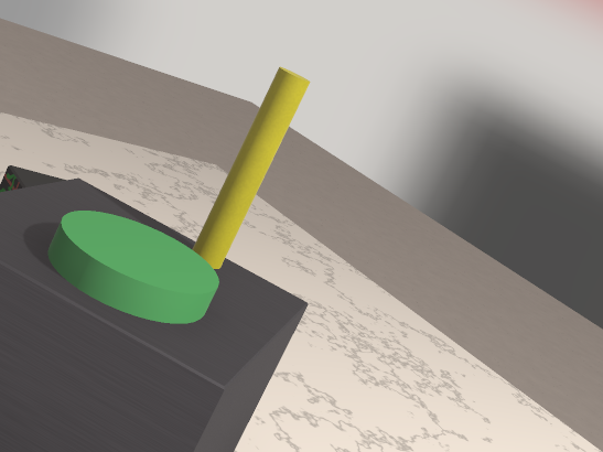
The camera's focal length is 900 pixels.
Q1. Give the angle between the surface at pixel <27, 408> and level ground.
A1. approximately 90°

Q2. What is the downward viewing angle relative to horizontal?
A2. approximately 13°

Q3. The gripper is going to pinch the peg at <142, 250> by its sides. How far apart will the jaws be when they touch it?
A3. approximately 4 cm

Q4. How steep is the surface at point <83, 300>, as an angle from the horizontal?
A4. approximately 2°

